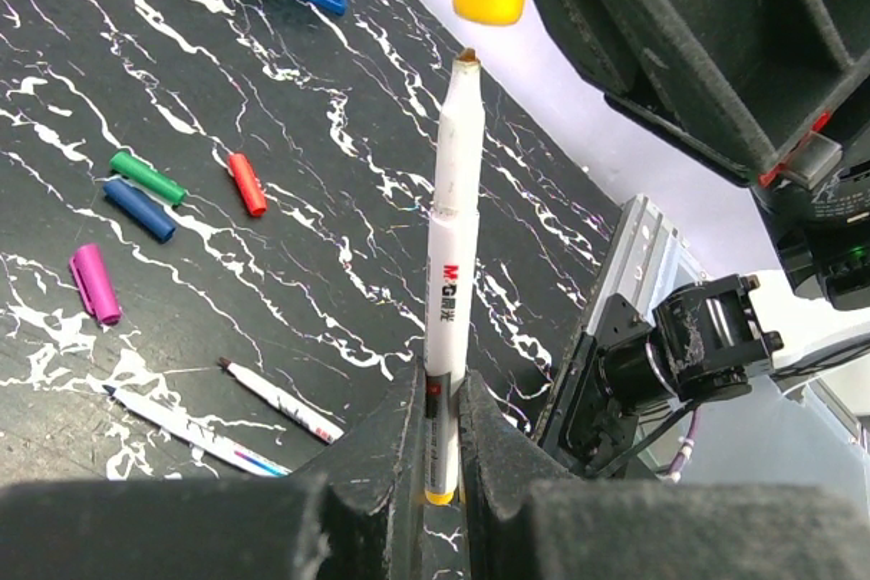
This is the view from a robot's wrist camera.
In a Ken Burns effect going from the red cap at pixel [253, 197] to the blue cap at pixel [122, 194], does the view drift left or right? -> left
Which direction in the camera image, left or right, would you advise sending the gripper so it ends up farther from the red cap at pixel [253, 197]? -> right
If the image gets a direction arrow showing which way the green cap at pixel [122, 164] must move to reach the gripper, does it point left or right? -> right
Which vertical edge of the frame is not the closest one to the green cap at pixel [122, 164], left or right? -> right
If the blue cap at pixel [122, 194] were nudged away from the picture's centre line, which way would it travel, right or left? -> left
